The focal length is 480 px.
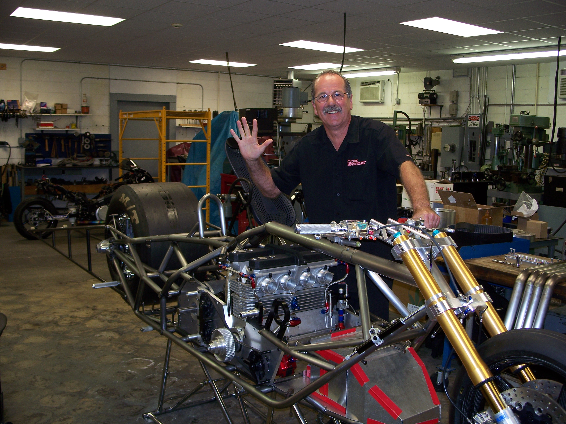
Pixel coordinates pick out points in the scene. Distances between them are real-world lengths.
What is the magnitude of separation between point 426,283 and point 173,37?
23.0ft

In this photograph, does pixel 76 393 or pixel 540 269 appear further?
pixel 76 393

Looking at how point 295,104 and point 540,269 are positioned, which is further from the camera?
point 295,104

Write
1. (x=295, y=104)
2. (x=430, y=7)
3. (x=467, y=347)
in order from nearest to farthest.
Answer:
(x=467, y=347) < (x=430, y=7) < (x=295, y=104)

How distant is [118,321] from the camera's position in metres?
4.13

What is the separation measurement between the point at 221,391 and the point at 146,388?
24.7 inches

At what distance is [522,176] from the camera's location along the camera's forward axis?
6160 millimetres

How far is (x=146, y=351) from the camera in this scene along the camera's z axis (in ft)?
11.7

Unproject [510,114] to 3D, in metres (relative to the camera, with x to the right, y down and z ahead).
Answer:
(3.94, -1.68, 8.34)

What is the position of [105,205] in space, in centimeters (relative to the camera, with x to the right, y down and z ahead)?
(-217, -8, 590)

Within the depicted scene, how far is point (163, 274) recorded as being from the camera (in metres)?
2.85

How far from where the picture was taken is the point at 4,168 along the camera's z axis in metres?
8.87

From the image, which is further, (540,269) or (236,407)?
(236,407)

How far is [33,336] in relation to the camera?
149 inches

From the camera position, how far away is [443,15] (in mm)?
5691

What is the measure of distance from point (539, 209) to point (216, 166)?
4.57 meters

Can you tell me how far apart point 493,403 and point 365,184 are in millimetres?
1277

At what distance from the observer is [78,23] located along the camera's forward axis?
637 centimetres

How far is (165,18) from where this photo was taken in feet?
20.0

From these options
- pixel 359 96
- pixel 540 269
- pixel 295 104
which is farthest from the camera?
pixel 359 96

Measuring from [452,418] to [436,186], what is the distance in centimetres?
381

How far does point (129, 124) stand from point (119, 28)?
422cm

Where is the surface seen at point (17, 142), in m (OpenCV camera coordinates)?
(-5.04, -1.31, 9.15)
